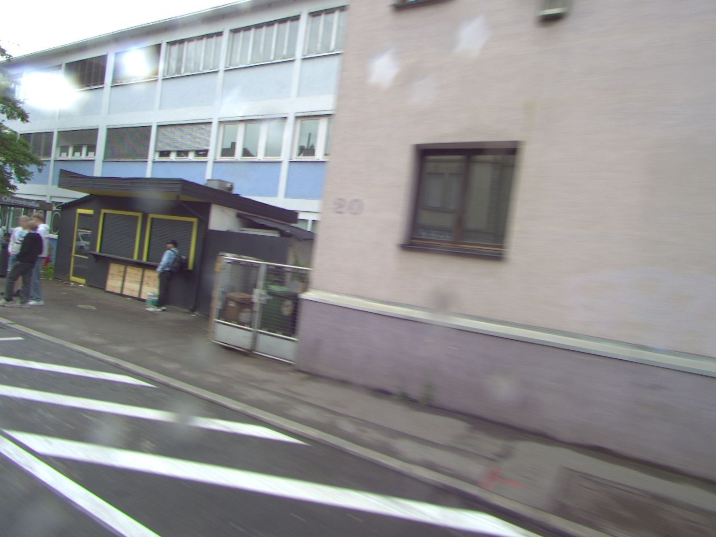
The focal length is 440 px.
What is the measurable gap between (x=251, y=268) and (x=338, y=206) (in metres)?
2.01

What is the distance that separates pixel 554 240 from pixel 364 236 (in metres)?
2.48

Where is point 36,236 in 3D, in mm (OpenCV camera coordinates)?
(-6438, -601, 8870)

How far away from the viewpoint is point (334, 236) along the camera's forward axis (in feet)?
21.3

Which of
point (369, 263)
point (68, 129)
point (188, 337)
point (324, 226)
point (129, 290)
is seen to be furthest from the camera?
point (68, 129)

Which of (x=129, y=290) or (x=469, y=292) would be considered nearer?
(x=469, y=292)

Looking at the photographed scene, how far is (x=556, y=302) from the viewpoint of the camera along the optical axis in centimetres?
494

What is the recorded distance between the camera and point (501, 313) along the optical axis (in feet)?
17.1

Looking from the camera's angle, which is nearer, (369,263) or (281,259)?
(369,263)

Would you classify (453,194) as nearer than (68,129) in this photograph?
Yes

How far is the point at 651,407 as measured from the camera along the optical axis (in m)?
4.31

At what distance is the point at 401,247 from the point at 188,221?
7.18m

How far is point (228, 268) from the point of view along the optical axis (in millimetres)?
8201

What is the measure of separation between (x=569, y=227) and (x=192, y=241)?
8.88 m

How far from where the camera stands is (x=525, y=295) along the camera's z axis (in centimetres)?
509

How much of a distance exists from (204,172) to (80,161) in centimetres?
887

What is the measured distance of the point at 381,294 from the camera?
6.04 metres

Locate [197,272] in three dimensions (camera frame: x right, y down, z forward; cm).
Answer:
(-391, 11, 1080)

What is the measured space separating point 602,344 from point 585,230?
1207 mm

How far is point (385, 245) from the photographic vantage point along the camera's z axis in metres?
6.08

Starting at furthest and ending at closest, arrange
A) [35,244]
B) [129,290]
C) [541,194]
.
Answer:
[129,290], [35,244], [541,194]

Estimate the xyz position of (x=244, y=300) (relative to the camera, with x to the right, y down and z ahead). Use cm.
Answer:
(-193, 53, 752)

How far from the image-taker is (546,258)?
16.5 ft
